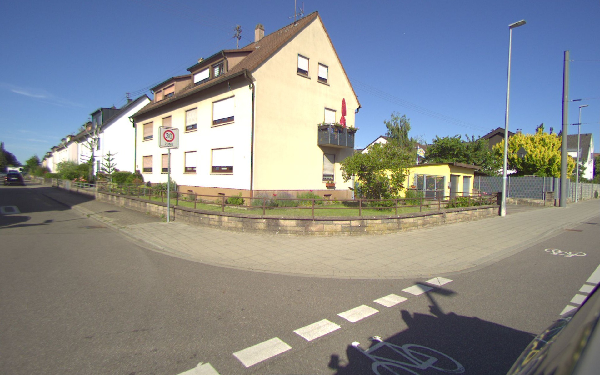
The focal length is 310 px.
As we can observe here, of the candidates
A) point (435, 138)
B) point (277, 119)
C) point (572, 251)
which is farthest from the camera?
point (435, 138)

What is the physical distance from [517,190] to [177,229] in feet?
84.5

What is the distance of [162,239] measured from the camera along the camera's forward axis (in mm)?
7705

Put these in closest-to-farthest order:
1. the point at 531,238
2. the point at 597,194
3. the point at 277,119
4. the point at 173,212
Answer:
1. the point at 531,238
2. the point at 173,212
3. the point at 277,119
4. the point at 597,194

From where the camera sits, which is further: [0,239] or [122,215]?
[122,215]

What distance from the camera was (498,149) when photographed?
34.7 meters

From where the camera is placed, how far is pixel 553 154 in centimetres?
2976

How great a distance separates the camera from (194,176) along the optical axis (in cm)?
2036

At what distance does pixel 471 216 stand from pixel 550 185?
51.1ft

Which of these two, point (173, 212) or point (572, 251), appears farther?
point (173, 212)

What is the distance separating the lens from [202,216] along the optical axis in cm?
935

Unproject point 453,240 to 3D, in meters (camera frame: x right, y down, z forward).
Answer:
(4.11, 1.42, 8.09)

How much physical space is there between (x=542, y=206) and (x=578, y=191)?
13.8 m

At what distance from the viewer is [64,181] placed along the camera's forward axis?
2785cm

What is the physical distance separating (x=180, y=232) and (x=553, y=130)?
127ft

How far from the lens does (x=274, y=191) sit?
16616mm

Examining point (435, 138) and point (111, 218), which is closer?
point (111, 218)

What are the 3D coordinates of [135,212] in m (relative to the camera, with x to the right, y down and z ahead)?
(-6.40, 1.09, 12.39)

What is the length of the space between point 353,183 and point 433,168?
6241 millimetres

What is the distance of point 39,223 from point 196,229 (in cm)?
557

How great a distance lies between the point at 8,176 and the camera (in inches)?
1404

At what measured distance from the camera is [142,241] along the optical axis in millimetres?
7867

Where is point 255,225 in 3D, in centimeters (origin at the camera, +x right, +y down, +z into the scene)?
(-111, 108, 844)
